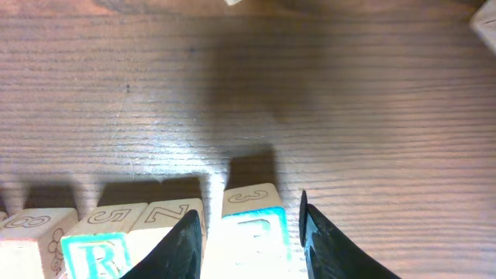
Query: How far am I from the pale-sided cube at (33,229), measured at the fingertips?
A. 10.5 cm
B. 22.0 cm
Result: A. 10.5 cm
